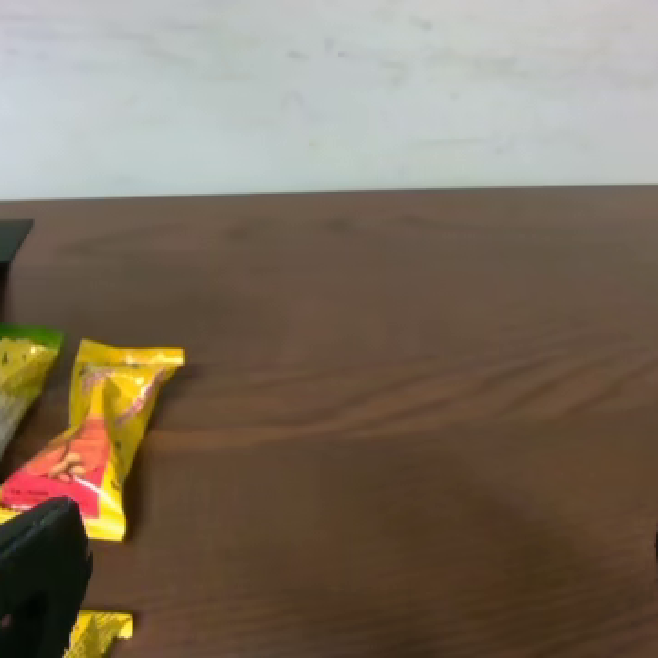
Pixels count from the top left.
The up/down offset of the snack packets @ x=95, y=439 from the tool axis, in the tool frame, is 9.4 cm down.
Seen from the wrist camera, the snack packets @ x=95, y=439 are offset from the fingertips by 12.7 cm left.
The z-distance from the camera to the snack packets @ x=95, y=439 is 28.0 cm.
